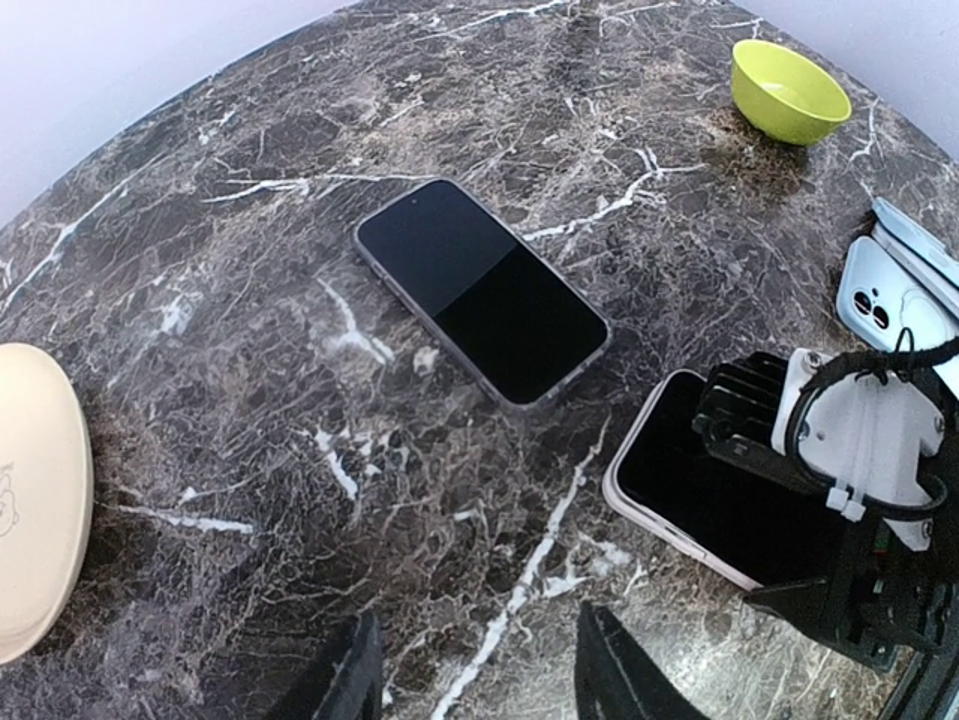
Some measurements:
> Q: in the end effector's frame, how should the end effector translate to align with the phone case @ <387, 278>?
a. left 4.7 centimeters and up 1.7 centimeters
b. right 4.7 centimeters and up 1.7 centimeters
a
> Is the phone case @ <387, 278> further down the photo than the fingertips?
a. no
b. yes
a
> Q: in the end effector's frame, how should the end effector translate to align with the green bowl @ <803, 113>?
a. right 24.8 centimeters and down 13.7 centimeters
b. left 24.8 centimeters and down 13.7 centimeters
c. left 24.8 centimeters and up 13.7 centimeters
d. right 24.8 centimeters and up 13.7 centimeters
d
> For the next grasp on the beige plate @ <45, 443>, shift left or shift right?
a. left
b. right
a
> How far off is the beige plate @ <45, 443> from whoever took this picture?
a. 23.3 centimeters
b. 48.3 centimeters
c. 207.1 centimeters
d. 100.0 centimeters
a
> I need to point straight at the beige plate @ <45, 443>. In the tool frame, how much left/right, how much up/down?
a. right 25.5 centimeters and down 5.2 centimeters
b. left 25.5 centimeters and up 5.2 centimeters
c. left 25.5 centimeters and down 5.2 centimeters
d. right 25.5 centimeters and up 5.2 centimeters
c
